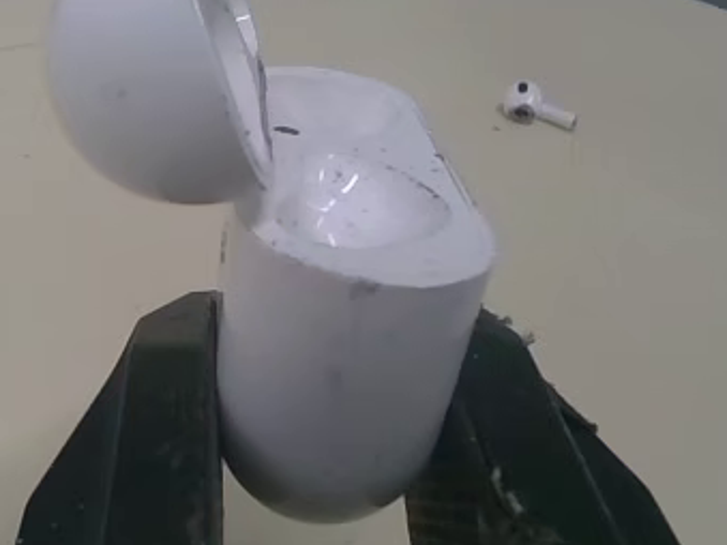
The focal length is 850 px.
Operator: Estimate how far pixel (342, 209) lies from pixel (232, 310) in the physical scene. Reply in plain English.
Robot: Best guess: 0.012 m.
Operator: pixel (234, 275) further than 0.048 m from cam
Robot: yes
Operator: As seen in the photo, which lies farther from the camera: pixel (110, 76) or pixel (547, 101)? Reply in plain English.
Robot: Pixel (547, 101), it's more distant.
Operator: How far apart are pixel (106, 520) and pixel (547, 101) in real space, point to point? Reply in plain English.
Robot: About 0.320 m, straight-line.
